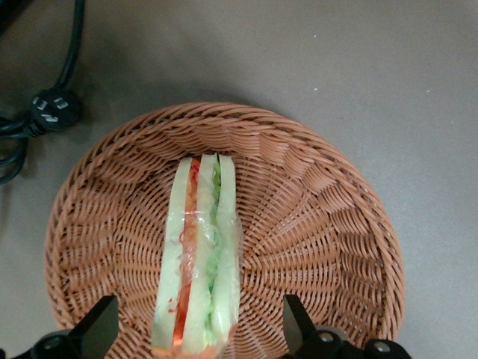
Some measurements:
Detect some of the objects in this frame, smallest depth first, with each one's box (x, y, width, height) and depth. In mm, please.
wrapped sandwich: [152, 155, 88, 204], 182 mm
black power plug: [29, 88, 52, 49], 235 mm
brown wicker basket: [46, 103, 358, 255], 249 mm

